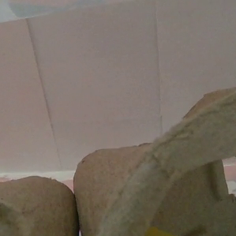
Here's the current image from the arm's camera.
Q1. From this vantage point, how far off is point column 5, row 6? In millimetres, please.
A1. 154 millimetres

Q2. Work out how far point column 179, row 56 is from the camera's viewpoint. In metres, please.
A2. 0.163 metres

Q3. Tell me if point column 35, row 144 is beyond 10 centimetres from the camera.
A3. yes

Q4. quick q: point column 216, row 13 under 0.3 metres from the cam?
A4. yes

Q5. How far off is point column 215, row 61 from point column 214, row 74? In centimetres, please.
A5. 0.7 centimetres

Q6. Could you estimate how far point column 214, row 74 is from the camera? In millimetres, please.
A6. 167 millimetres

